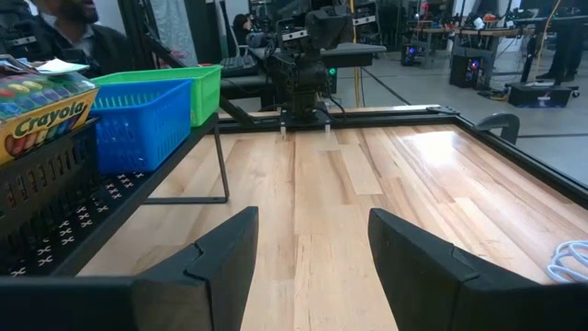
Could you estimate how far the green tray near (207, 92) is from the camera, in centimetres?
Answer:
35.0 centimetres
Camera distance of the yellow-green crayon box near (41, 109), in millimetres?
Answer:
140 millimetres
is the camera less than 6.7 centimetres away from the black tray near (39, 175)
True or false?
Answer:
false
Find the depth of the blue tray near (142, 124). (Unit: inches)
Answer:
8.5 inches
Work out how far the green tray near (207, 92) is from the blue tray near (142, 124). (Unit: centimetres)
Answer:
14.5 centimetres
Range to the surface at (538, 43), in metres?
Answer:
3.717 metres
